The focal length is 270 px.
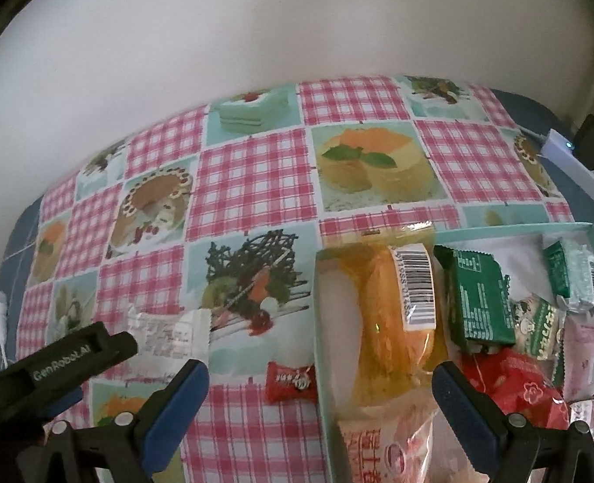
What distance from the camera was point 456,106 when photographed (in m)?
0.276

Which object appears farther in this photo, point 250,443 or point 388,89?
point 388,89

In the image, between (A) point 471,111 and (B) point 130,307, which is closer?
(B) point 130,307

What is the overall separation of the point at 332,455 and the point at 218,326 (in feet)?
0.411

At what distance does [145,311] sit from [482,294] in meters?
0.268

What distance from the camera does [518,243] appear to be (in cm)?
17.7

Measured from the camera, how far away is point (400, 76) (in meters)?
0.308

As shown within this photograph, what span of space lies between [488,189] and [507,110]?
0.205 m

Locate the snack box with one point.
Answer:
[593, 232]

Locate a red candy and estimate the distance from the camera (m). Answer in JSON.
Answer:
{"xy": [291, 382], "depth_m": 0.153}

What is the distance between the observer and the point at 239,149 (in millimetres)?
286

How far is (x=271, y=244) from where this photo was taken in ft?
0.724

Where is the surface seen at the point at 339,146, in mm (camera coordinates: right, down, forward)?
(41, -100, 264)

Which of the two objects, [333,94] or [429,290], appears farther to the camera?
[333,94]

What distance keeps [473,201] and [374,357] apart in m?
0.179

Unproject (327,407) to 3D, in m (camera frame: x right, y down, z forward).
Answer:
(0.016, 0.093, 0.131)

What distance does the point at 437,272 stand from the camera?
0.172 m

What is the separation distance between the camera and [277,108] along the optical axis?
299mm

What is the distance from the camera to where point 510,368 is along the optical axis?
3.82 inches
